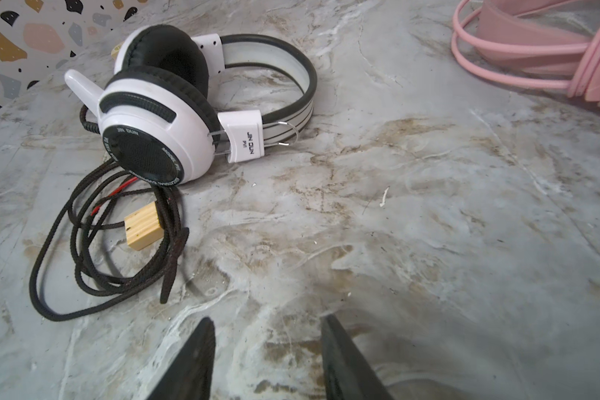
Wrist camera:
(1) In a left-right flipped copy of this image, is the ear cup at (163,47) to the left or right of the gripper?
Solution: right
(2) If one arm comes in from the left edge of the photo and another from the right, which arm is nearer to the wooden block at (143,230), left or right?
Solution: left
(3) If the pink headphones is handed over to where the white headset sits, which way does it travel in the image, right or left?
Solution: left
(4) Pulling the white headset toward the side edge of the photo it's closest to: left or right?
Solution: left
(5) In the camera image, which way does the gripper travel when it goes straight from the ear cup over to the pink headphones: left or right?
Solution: right
